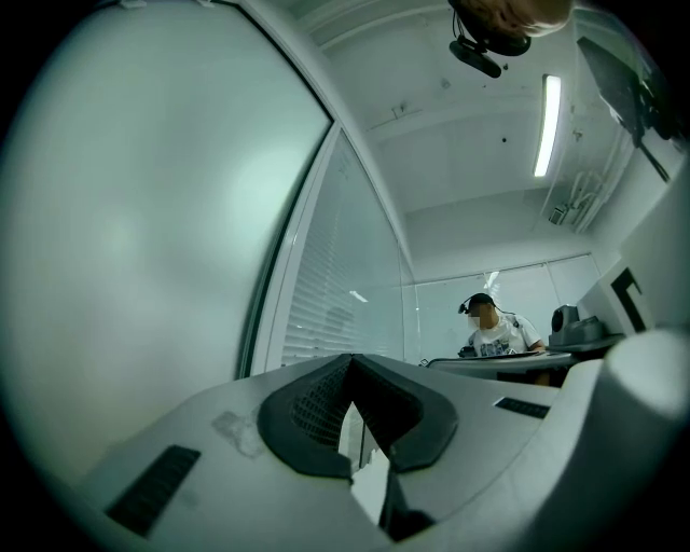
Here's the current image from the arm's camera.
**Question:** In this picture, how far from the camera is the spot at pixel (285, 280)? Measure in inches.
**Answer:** around 12.9 inches

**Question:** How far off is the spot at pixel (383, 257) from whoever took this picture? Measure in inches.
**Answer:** around 43.3 inches

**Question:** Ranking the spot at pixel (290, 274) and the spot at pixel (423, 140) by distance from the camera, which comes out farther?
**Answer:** the spot at pixel (423, 140)

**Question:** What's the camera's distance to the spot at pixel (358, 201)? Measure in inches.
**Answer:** around 32.6 inches

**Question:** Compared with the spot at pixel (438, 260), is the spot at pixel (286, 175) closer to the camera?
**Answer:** yes

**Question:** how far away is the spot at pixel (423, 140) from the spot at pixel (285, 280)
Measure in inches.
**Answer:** around 102.4 inches

